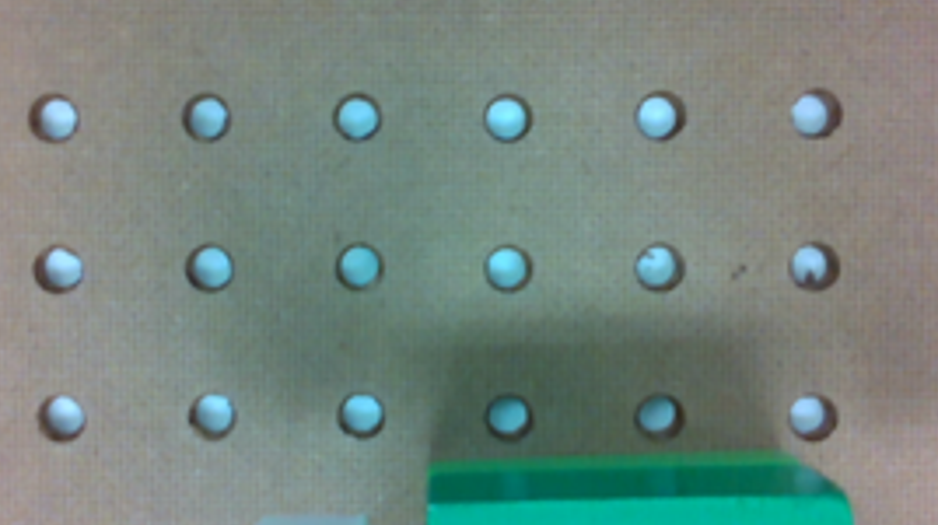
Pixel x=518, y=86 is 0.0 inches above the tabletop.
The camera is 7.1 inches above the tabletop.
